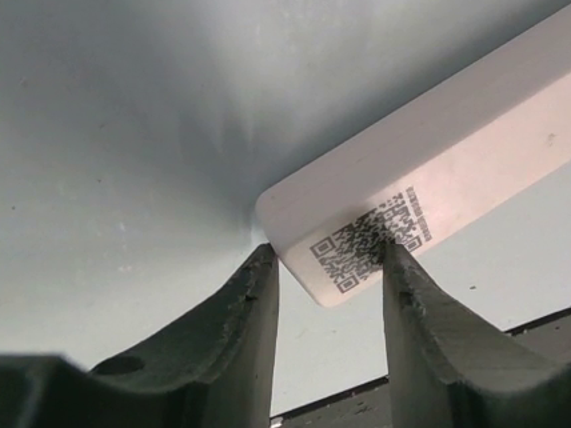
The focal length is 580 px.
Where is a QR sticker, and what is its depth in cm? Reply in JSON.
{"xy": [348, 252], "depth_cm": 14.1}
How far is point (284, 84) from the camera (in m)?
0.128
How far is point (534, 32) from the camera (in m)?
0.143
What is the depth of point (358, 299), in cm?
19.7
